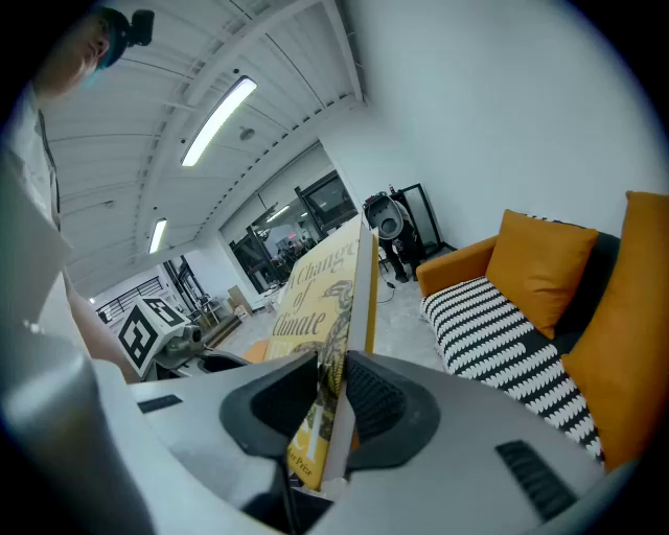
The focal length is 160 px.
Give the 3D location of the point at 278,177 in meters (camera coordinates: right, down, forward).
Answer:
(-1.119, -1.783, 2.760)

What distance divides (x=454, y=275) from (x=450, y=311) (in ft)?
0.759

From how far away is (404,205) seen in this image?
183.5cm

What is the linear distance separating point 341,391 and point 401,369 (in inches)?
2.04

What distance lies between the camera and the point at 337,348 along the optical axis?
0.106m

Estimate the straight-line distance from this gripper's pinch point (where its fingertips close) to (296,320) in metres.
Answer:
0.049

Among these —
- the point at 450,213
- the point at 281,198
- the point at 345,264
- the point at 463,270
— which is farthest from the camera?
the point at 281,198

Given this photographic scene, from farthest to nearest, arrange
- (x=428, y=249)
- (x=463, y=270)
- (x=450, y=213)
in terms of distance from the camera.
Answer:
(x=428, y=249) → (x=450, y=213) → (x=463, y=270)

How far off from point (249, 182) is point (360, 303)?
3538 mm

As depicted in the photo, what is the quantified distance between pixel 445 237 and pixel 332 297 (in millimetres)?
2277

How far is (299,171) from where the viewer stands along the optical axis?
2.661m

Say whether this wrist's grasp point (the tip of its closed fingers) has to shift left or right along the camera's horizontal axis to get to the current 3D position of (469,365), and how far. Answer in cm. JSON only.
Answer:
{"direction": "right", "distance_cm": 43.4}

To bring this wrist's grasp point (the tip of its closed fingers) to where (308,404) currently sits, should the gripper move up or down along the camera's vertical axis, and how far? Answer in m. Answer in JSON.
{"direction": "down", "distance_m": 0.041}

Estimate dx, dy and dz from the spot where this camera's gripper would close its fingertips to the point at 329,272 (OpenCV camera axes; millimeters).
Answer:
(2, -49, 36)

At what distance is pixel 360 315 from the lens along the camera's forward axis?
0.116m

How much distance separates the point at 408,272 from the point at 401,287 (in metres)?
0.303

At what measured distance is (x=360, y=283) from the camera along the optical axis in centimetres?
12.4

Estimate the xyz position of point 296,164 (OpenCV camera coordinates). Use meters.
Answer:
(-0.736, -1.937, 2.613)

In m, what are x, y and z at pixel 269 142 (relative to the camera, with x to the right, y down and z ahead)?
(-1.100, -2.077, 2.105)

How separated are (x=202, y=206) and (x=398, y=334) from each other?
3.908 metres

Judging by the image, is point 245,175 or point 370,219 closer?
point 370,219

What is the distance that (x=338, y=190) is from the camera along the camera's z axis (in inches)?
106.17

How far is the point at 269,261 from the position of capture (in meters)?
3.439

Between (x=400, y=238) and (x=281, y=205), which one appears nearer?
(x=400, y=238)

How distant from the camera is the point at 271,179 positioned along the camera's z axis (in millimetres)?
2783

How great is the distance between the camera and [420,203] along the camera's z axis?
191.4cm

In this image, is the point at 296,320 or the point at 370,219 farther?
the point at 370,219
